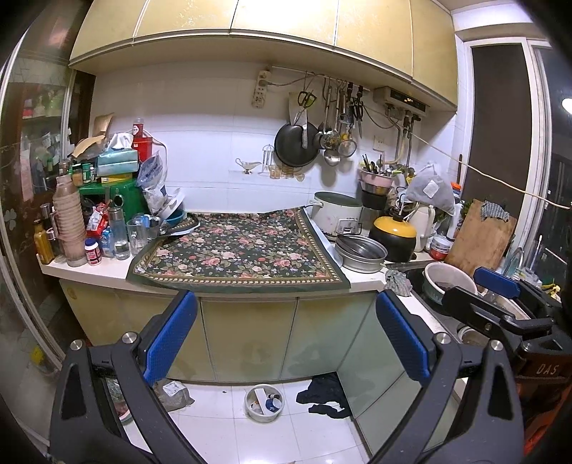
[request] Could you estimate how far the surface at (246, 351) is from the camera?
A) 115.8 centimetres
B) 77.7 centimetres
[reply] B
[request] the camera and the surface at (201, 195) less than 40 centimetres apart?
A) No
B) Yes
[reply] A
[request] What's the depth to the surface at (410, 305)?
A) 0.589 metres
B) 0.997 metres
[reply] A
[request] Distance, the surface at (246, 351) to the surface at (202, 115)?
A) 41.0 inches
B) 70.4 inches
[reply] A
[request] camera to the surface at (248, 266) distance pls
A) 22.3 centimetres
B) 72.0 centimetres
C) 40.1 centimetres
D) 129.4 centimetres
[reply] B
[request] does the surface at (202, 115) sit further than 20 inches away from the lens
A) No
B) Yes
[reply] B
